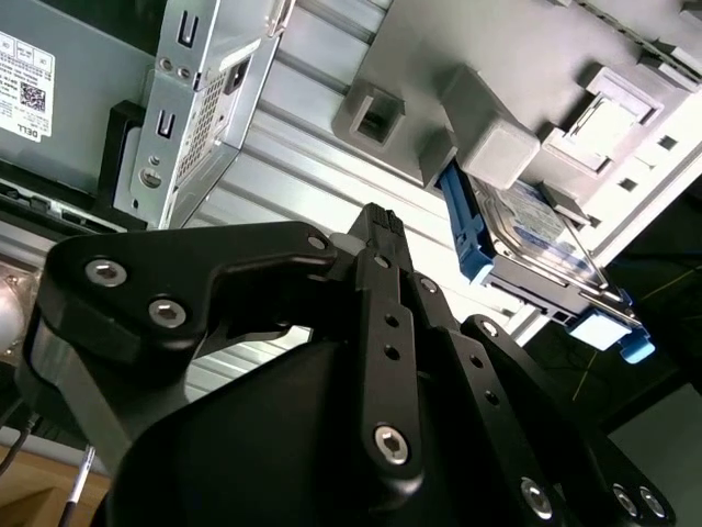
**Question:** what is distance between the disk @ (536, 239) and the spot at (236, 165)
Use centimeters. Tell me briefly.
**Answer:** Just about 24.5 cm.

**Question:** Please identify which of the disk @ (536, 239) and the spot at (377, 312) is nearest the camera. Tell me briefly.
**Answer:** Looks like the spot at (377, 312).

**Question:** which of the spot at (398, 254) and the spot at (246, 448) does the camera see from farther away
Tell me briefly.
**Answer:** Probably the spot at (398, 254).

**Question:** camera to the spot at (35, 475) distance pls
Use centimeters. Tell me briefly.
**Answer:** 89.7 cm.

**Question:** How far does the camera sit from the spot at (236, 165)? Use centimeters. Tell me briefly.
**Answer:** Close to 36.7 cm.

